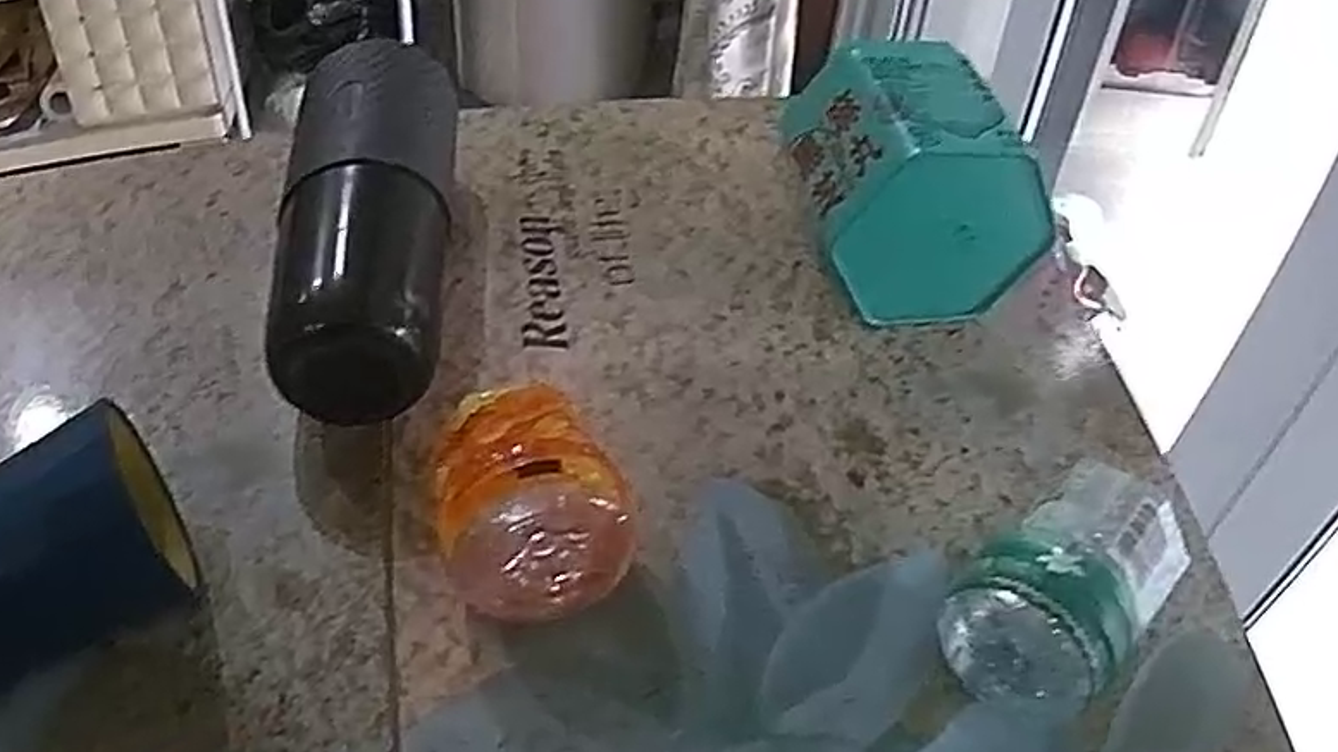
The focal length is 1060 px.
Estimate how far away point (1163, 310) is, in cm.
161.3
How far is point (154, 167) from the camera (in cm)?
51.7
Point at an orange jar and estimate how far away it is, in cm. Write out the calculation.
Pixel: (532, 508)
Opposite edges: (511, 386), (550, 618)
Span in the image = √((550 − 511)² + (618 − 386)²) = 235 px
Actual span ≈ 7.9 cm
Distance from the camera = focal length × actual span / span in the image = 1060 × 7.9 / 235 = 35.6 cm
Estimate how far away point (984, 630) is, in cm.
33.6
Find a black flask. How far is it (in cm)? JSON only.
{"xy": [379, 119], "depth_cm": 42.4}
